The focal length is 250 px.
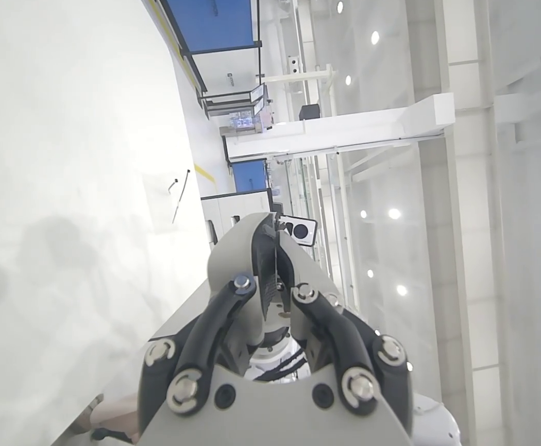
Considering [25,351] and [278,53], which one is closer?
[25,351]

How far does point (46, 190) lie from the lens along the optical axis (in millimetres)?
191

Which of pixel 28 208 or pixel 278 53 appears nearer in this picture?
pixel 28 208

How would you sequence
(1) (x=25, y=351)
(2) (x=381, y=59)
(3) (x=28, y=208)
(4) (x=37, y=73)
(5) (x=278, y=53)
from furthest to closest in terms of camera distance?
(5) (x=278, y=53) > (2) (x=381, y=59) > (4) (x=37, y=73) > (3) (x=28, y=208) > (1) (x=25, y=351)

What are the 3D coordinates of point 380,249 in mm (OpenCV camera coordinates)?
(2314, 549, 4779)

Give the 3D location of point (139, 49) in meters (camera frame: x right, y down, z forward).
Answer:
(-0.229, -0.303, 0.417)

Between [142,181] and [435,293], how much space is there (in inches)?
181.98

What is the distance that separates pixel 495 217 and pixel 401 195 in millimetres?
1318

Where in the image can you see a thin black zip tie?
[181, 194]

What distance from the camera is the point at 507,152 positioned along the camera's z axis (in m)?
2.952

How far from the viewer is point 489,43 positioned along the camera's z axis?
2.927m

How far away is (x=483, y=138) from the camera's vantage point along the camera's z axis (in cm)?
313.0

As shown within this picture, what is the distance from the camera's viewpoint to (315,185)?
5.826 meters

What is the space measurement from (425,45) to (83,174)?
496.5cm

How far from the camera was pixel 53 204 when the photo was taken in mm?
195

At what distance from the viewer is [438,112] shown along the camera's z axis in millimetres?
3194

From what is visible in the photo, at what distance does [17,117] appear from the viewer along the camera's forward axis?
6.98 inches

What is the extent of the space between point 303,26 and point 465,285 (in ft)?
20.399
